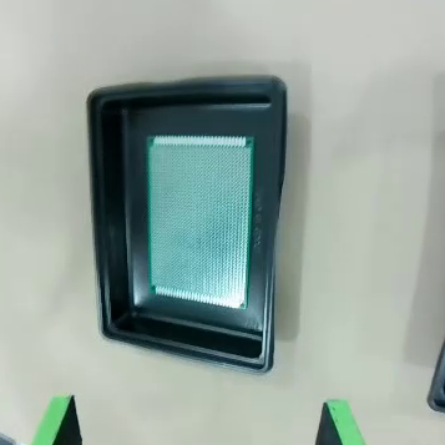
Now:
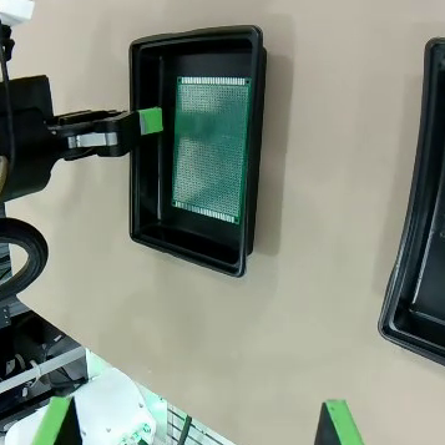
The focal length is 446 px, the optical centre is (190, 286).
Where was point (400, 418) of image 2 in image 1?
out of view
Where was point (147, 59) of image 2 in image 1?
[108, 114]
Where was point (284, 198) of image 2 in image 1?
[299, 274]
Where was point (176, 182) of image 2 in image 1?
[154, 264]
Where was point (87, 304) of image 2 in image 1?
[39, 405]
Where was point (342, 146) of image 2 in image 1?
[367, 212]
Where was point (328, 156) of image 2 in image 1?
[351, 224]
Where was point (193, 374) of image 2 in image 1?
out of view
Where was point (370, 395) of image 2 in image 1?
out of view
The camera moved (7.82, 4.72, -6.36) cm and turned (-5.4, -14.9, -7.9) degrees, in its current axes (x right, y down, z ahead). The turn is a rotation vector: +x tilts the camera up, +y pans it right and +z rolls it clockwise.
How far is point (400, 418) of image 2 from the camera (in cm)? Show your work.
Same point in image 1: out of view, so can't triangulate
Depth by eye: about 30.8 cm
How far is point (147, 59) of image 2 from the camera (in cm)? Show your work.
Same point in image 1: (108, 114)
Lens distortion: too large to triangulate
Depth by eye: about 35.5 cm
